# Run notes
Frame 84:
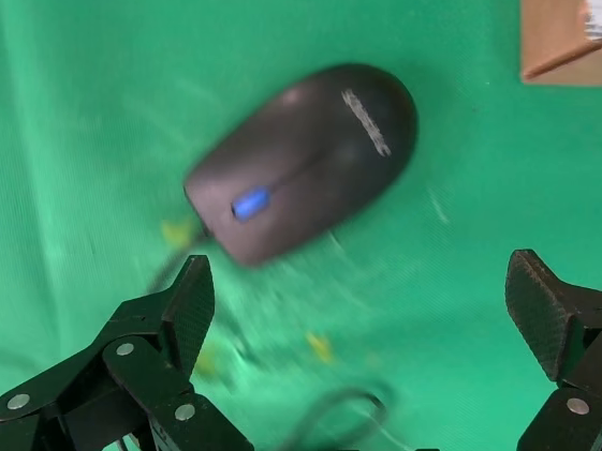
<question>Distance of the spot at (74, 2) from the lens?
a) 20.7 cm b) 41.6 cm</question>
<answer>a</answer>
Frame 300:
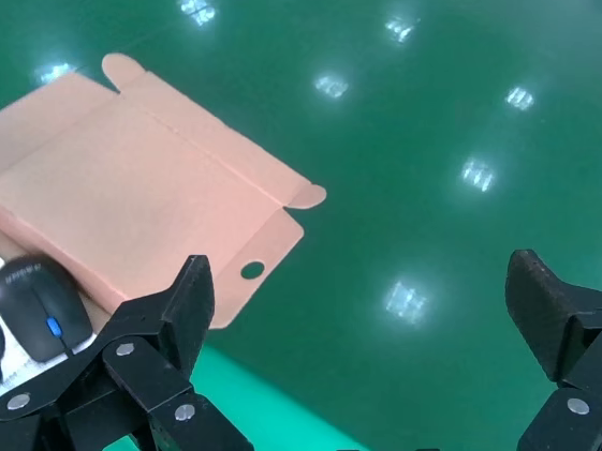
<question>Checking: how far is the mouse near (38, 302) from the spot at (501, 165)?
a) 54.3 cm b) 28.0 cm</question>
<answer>a</answer>
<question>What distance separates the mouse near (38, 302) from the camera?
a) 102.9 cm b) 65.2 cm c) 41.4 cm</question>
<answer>c</answer>
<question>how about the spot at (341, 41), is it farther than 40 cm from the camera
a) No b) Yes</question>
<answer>b</answer>
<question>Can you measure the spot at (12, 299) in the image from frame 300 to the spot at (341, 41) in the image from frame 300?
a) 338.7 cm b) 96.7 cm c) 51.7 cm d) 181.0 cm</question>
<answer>c</answer>
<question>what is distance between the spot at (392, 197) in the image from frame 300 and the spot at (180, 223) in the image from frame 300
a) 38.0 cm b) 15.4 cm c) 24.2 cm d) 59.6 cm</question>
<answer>c</answer>
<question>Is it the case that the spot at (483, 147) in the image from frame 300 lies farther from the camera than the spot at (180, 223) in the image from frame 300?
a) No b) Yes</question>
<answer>b</answer>
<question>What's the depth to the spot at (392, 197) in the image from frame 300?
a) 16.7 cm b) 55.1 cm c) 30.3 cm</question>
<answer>b</answer>
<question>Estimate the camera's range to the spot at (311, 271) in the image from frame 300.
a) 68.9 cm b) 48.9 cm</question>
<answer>b</answer>
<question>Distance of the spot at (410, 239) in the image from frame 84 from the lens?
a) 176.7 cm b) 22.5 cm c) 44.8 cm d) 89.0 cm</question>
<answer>b</answer>
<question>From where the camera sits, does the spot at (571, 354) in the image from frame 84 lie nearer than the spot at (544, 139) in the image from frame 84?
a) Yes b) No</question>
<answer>a</answer>
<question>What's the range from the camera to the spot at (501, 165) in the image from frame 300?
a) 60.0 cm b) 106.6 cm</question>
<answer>a</answer>
